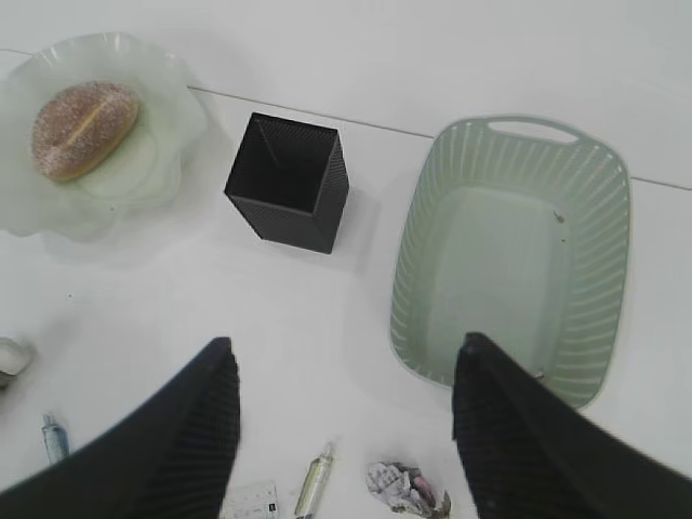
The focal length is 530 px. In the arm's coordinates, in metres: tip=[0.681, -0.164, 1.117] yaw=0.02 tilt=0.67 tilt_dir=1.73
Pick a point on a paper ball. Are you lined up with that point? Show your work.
Paper ball: pixel (402, 488)
Going straight down, the gripper lands at: (379, 360)
Gap right in the picture ≈ 0.015 m
Gap up in the picture ≈ -0.097 m
Picture right, in the arm's axes = (cos(yaw), sin(yaw)) = (cos(0.02), sin(0.02)) = (1.000, 0.020)
Picture up, in the arm's axes = (-sin(yaw), cos(yaw)) = (-0.020, 1.000)
Move = gap right × picture right + gap up × picture up = 0.015 × (1.000, 0.020) + (-0.097) × (-0.020, 1.000) = (0.017, -0.097) m
Goal = tip + move = (0.681, -0.164) + (0.017, -0.097) = (0.698, -0.261) m
Distance to move = √(0.017² + (-0.097)²) = 0.098 m
Lined up (within 0.02 m)? 0.098 ≥ 0.02, so no
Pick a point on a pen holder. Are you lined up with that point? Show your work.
Pen holder: pixel (290, 178)
Going straight down, the gripper lands at: (379, 360)
Gap right in the picture ≈ -0.083 m
Gap up in the picture ≈ 0.173 m
Picture right, in the arm's axes = (cos(yaw), sin(yaw)) = (cos(0.02), sin(0.02)) = (1.000, 0.020)
Picture up, in the arm's axes = (-sin(yaw), cos(yaw)) = (-0.020, 1.000)
Move = gap right × picture right + gap up × picture up = -0.083 × (1.000, 0.020) + 0.173 × (-0.020, 1.000) = (-0.086, 0.171) m
Goal = tip + move = (0.681, -0.164) + (-0.086, 0.171) = (0.595, 0.007) m
Distance to move = √((-0.086)² + 0.171²) = 0.191 m
Lined up (within 0.02 m)? 0.191 ≥ 0.02, so no
